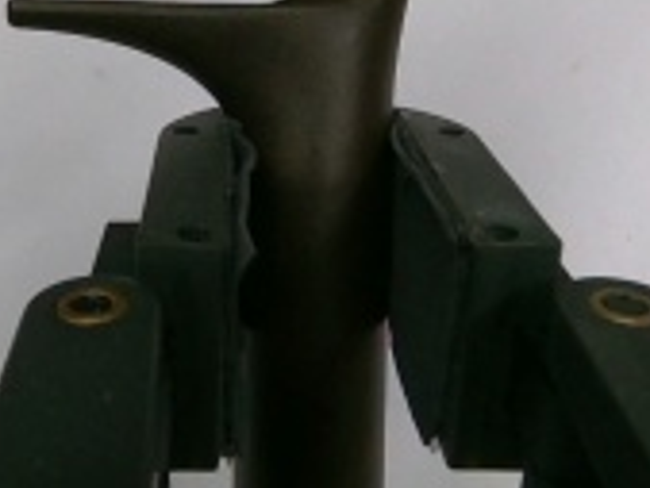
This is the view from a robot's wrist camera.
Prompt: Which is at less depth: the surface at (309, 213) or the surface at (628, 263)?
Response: the surface at (309, 213)

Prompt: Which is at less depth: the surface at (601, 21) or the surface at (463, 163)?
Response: the surface at (463, 163)

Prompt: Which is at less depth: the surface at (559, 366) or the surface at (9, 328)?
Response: the surface at (559, 366)

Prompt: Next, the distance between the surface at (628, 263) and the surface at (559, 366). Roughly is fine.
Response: 12 cm or so.

